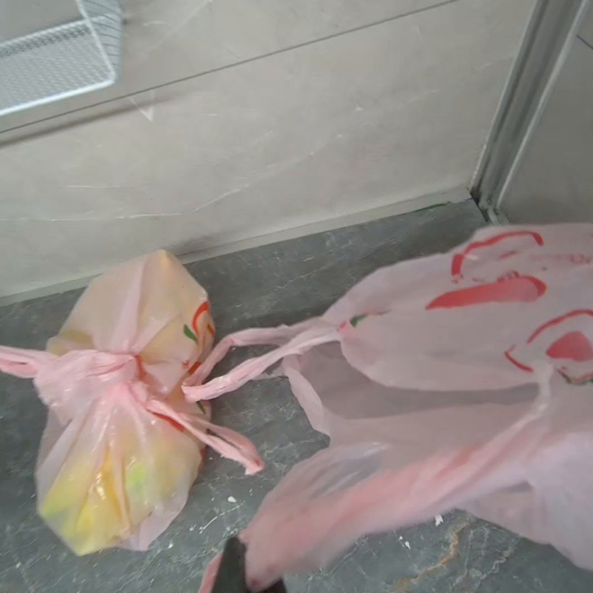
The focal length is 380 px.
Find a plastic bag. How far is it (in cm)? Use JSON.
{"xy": [125, 435], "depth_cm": 33.7}
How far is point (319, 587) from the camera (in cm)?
36.0
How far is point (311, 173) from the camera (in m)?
0.522
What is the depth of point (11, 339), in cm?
57.8
